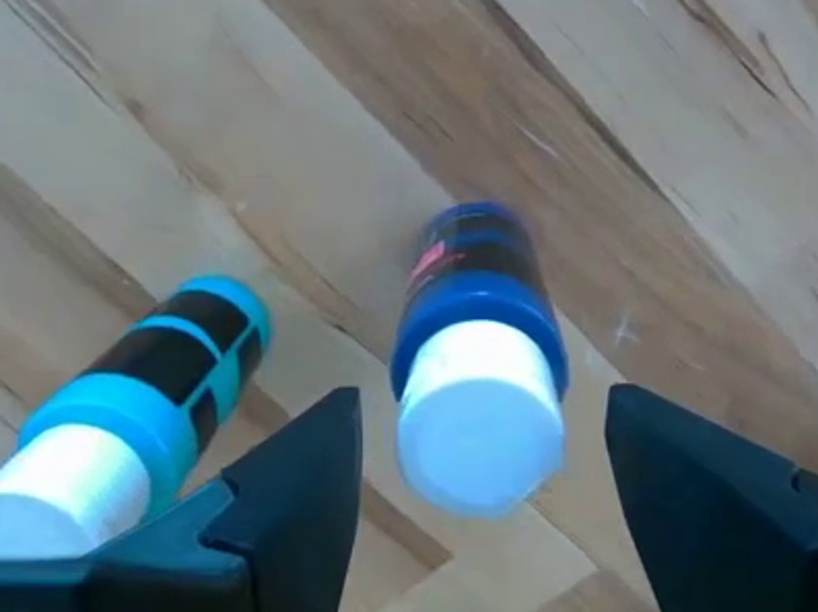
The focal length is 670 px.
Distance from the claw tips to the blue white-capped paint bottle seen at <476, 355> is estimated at 0.010 metres.
